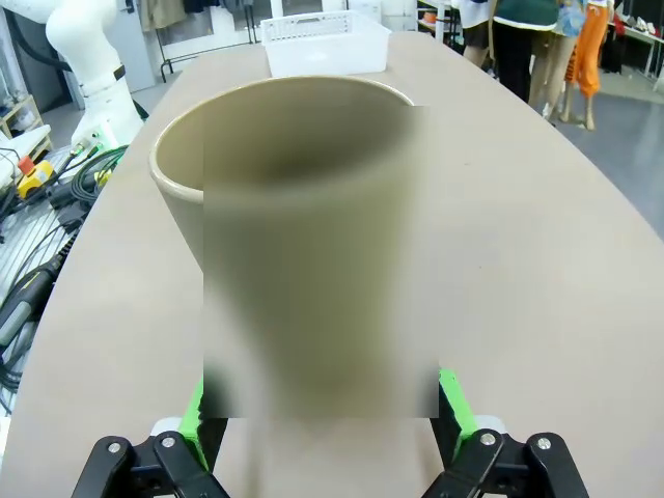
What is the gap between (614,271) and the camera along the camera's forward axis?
257 millimetres

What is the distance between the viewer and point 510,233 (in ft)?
0.961

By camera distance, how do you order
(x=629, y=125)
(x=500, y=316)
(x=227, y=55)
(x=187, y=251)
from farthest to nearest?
(x=629, y=125), (x=227, y=55), (x=187, y=251), (x=500, y=316)

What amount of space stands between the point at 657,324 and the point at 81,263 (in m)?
0.507

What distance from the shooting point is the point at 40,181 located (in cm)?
64.4

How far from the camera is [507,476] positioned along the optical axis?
84mm

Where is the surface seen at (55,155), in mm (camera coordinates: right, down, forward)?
(-788, -307, 833)

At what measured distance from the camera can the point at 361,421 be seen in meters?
0.198

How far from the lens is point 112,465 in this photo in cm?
7.4

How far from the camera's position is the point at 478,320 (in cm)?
23.9

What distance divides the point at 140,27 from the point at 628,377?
4.063m

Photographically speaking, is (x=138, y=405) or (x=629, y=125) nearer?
(x=138, y=405)

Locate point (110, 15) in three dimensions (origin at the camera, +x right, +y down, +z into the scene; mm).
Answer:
(-473, -527, 573)

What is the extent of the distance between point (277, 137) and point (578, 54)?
2.767 meters

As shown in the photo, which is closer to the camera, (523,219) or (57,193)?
(523,219)

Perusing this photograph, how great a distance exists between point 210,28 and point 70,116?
1.833m

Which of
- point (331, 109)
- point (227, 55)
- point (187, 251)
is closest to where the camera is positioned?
point (331, 109)

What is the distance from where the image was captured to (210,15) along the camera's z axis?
3.105m

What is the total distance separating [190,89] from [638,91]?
464.6 centimetres

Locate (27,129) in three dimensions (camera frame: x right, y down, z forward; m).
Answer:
(-2.554, -1.121, 2.252)

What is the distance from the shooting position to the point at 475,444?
8.8 cm

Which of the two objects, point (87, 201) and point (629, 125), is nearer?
point (87, 201)

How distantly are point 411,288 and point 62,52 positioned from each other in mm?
781
